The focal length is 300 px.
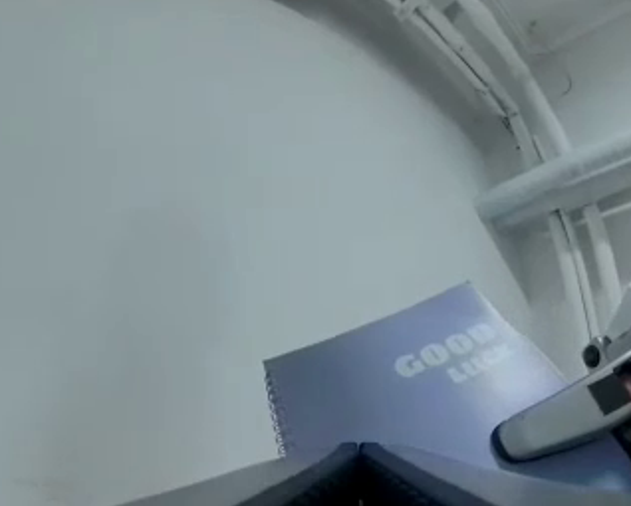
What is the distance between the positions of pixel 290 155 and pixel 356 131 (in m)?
0.30

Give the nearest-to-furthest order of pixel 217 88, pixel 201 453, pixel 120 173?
pixel 201 453 < pixel 120 173 < pixel 217 88

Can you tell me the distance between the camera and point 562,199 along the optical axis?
1.09 metres

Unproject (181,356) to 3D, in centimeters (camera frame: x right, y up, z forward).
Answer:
(-23.0, -16.8, 47.2)

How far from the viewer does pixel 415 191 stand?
102.9cm

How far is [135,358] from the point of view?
0.43 m

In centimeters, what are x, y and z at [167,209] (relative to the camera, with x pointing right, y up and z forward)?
(-27.7, 8.6, 54.7)

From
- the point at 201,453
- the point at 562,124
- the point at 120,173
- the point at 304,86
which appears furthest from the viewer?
the point at 562,124

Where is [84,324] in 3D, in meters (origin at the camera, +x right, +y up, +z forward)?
(-0.363, -0.099, 0.405)

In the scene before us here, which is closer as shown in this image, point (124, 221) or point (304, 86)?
point (124, 221)

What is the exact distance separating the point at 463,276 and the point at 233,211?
2.809ft

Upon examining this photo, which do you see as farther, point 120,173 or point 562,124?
point 562,124

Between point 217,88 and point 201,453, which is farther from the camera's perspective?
point 217,88

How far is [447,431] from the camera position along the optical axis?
14.4 cm

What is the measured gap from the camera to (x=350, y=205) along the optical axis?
32.31 inches

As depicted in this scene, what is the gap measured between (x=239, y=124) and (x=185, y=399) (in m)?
0.60

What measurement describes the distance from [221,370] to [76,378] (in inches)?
9.27

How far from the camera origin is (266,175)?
2.291 feet

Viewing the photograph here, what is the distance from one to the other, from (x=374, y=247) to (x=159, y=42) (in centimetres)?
77.2

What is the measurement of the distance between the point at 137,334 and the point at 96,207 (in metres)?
0.23

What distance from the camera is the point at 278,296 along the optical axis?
614mm

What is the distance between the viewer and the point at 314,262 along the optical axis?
69.0 cm

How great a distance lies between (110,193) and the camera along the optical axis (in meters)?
0.49
